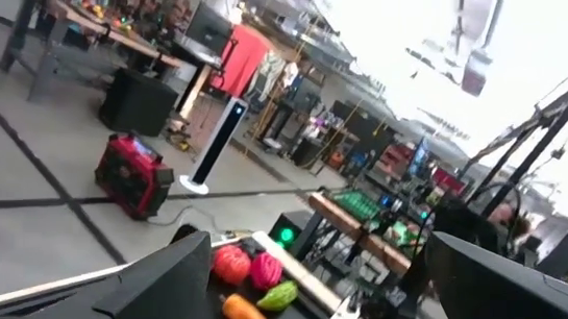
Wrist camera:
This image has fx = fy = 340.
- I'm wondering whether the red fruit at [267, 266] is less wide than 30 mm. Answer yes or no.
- No
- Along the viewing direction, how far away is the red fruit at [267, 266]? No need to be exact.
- 30 in
